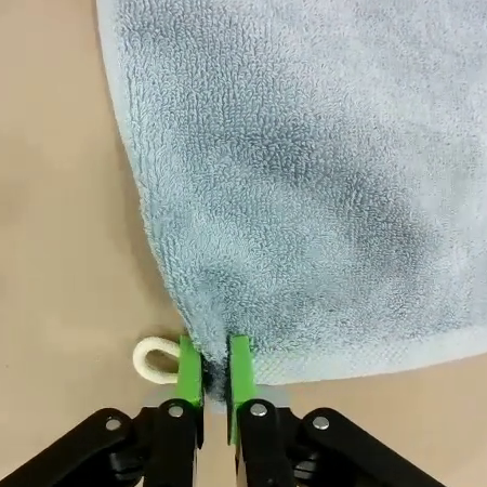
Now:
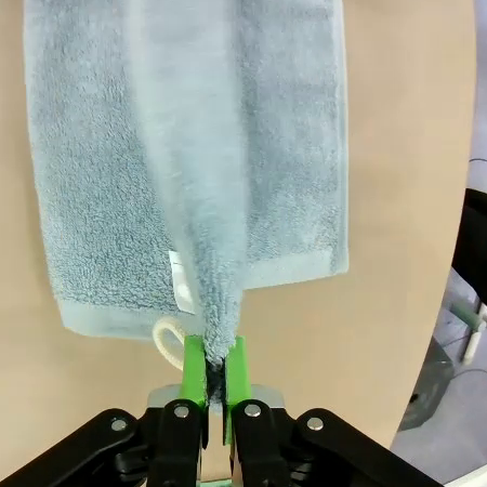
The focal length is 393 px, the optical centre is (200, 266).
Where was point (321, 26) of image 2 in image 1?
out of view
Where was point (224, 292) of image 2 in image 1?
moved
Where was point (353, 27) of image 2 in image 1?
out of view
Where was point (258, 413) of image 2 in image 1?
on the gripper
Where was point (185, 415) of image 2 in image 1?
on the gripper
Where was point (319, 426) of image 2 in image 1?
on the gripper
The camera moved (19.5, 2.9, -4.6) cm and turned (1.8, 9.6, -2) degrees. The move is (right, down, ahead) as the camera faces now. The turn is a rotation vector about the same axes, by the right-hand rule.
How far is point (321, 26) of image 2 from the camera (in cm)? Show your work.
Match in image 1: out of view, so can't triangulate
Depth by eye ≈ 18.8 cm
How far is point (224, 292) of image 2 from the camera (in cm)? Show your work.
Match in image 1: it moved, so can't triangulate
Depth by eye ≈ 14.6 cm
